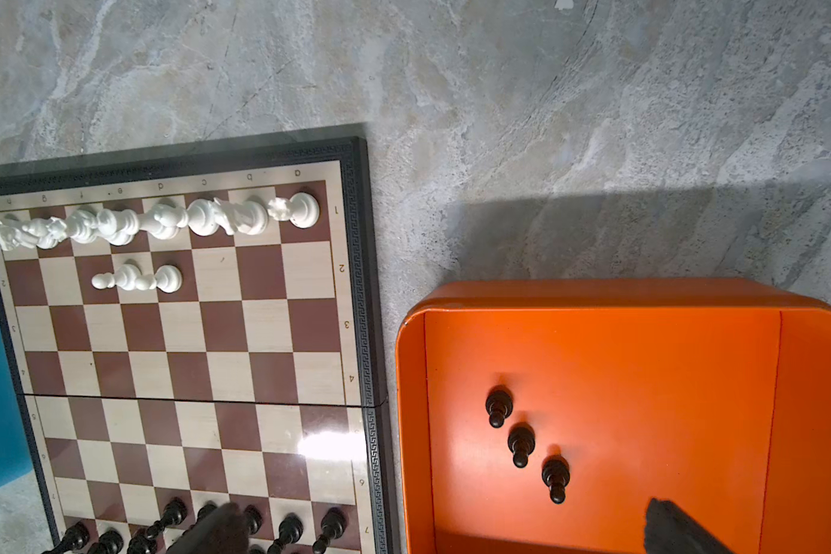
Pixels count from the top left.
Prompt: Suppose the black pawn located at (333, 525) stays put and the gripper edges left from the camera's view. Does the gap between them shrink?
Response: yes

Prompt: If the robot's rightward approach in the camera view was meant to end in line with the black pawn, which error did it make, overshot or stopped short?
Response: overshot

